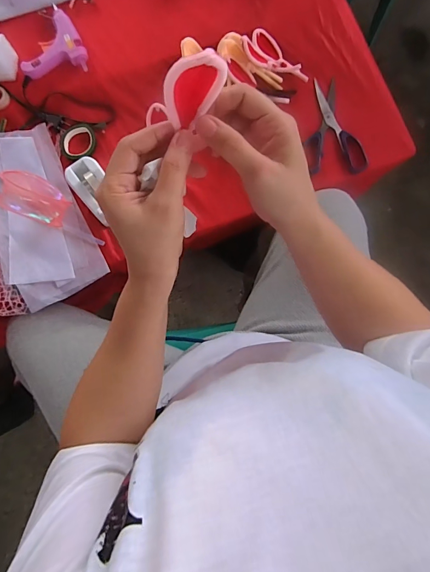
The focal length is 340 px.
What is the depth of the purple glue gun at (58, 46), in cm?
58.3
